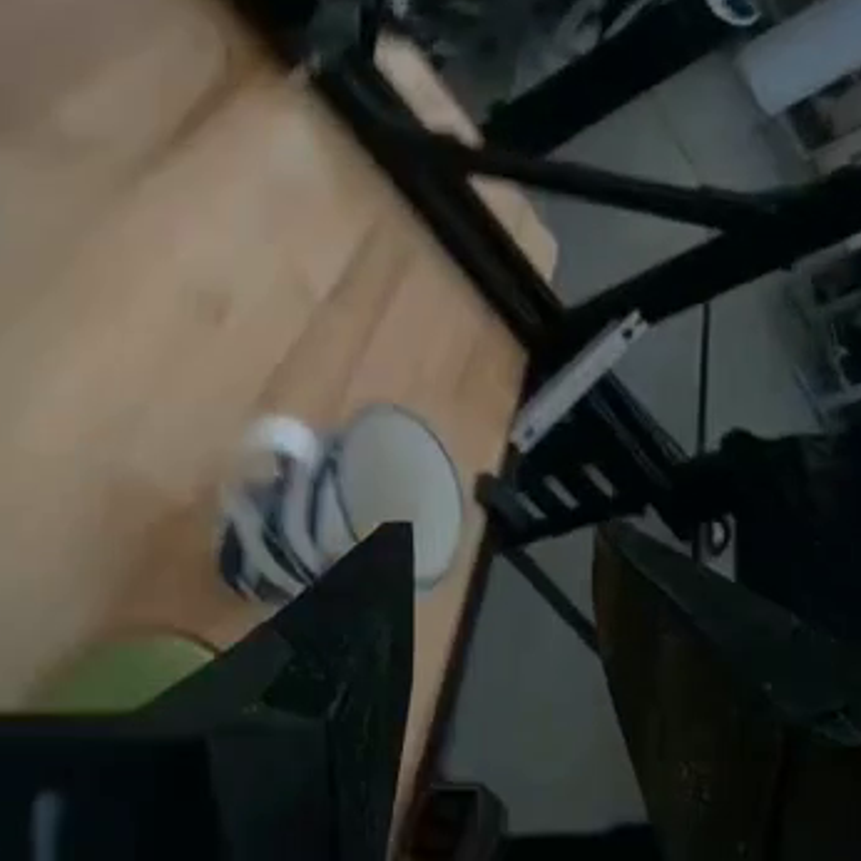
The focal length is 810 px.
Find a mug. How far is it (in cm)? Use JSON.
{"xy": [369, 476], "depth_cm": 35.9}
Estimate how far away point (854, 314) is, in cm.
500.4
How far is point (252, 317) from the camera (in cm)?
48.6
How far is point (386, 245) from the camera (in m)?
0.625
